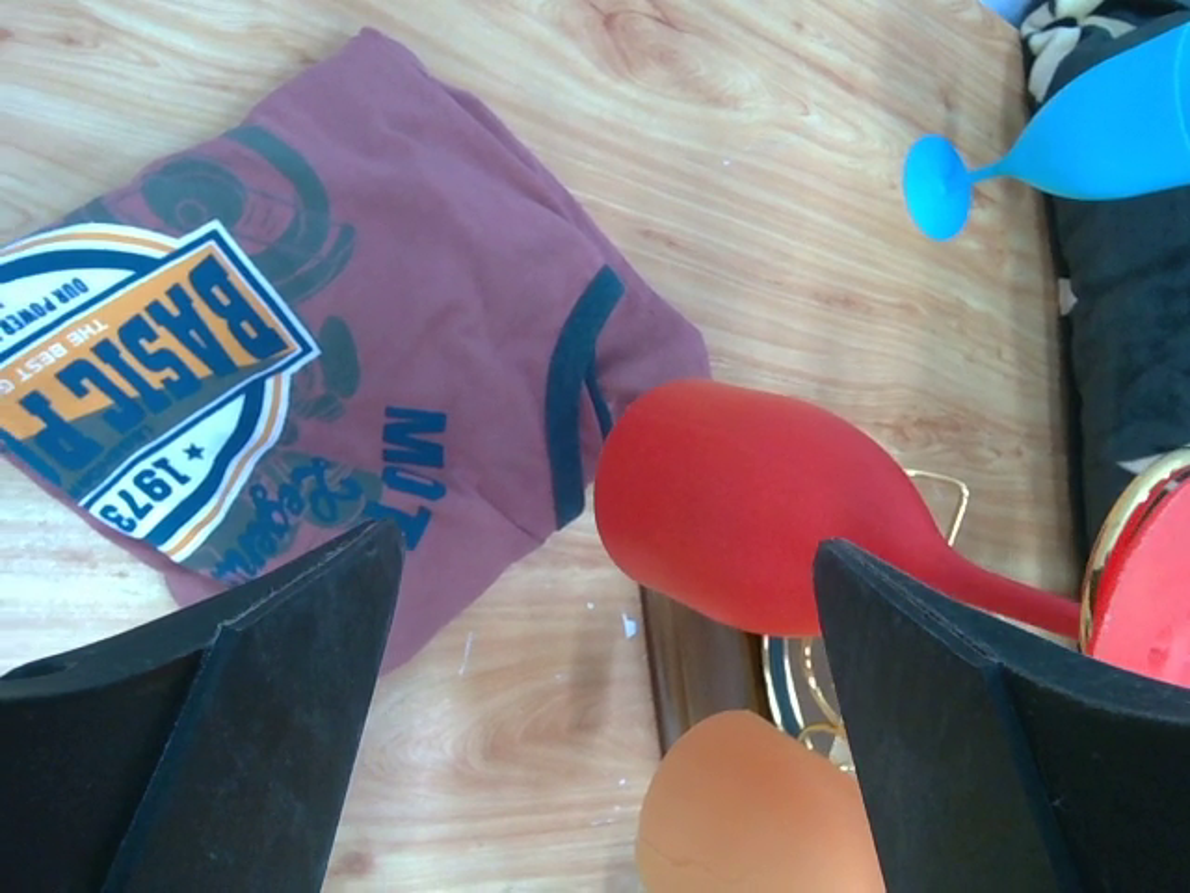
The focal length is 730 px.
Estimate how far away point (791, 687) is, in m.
0.426
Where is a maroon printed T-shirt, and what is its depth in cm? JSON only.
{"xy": [428, 317], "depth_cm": 30.7}
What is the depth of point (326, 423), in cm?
30.5
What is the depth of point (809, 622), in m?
0.203
